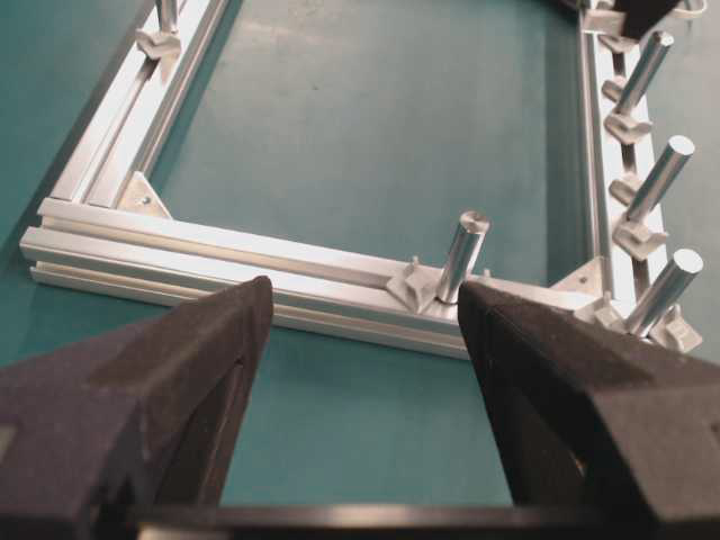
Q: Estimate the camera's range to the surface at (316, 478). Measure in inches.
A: 12.4 inches
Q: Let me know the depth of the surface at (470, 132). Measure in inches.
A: 17.9 inches
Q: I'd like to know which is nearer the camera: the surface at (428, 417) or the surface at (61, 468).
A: The surface at (61, 468)
